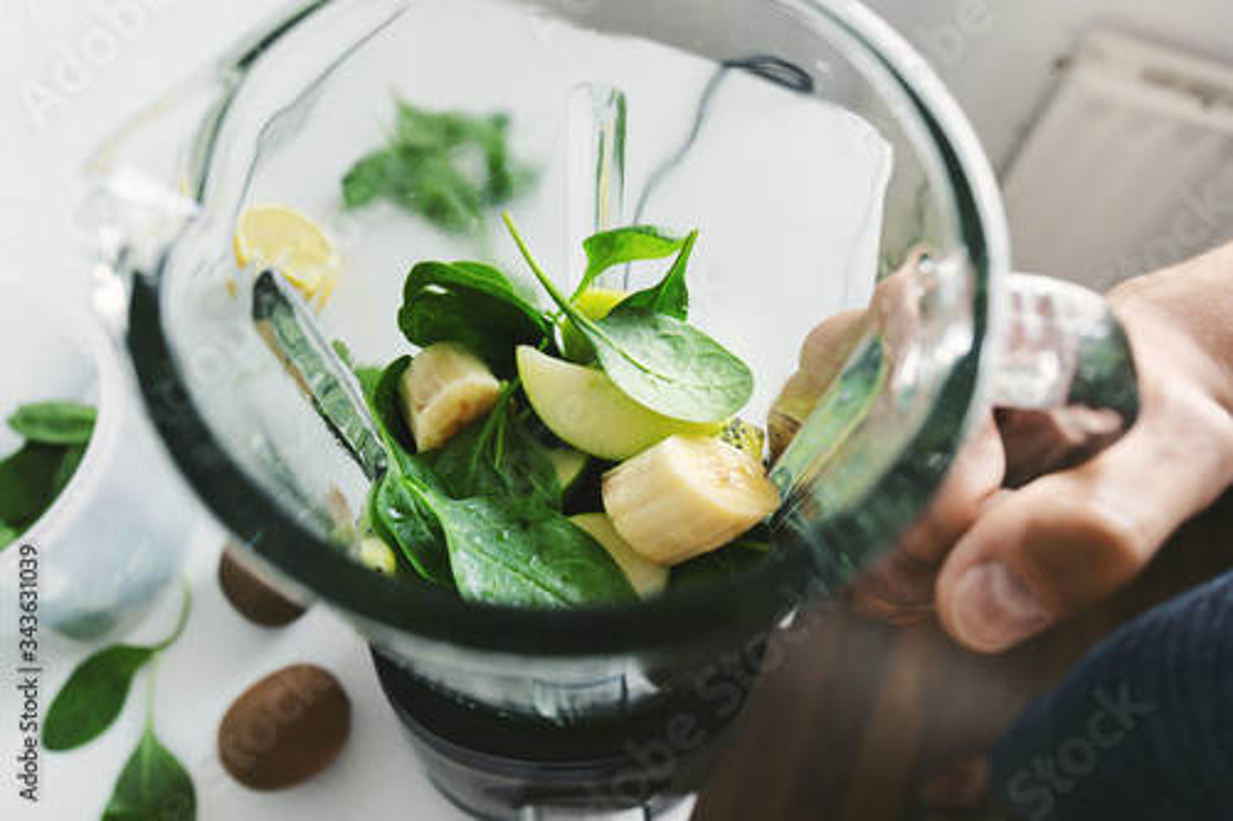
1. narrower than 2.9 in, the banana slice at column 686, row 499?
yes
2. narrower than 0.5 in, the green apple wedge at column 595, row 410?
no
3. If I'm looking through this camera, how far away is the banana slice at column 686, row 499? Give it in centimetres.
48 cm
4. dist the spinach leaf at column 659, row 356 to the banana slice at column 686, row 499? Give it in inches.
2 in
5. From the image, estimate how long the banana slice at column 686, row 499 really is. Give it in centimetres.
5 cm
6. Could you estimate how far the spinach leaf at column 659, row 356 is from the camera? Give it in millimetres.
518 mm
